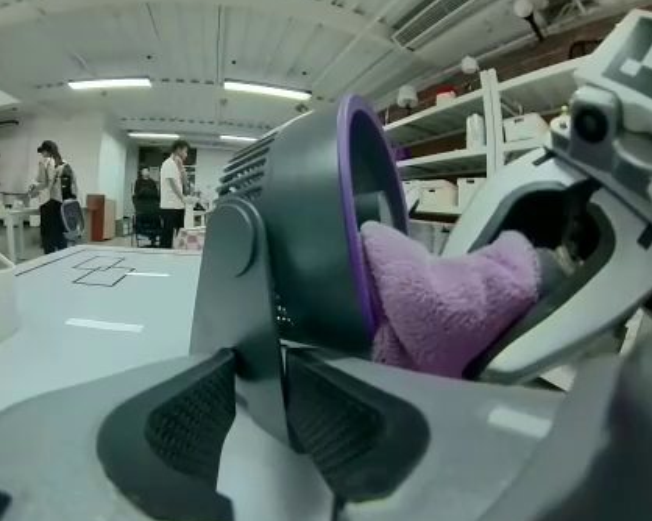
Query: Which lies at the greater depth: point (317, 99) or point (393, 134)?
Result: Point (317, 99).
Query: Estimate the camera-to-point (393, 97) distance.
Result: Approx. 3.16 m.
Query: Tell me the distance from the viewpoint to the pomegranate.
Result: There isn't a pomegranate in this view.
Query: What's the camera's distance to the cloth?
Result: Approx. 0.09 m.
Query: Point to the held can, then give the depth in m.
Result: This photo doesn't show any held can.
